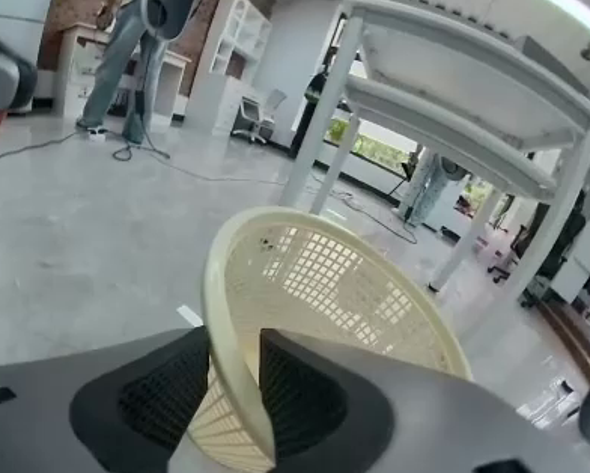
From the camera's viewpoint, the closer of the spot at pixel <431, 184> and the spot at pixel <137, 146> is the spot at pixel <137, 146>.
From where the picture was taken, the spot at pixel <240, 128> is about 3.09 m away.
The camera's distance to the spot at pixel <222, 100> is greater than its distance to the spot at pixel <408, 88> by 1.61 m.
Of the spot at pixel <211, 11> and the spot at pixel <83, 143>, the one with the larger depth is the spot at pixel <211, 11>.
A string stretched from the spot at pixel <240, 128> to the spot at pixel <431, 184> would measure 2.59 m.
The actual distance between the spot at pixel <408, 88> and the spot at pixel <211, 11> is close to 3.08 m.
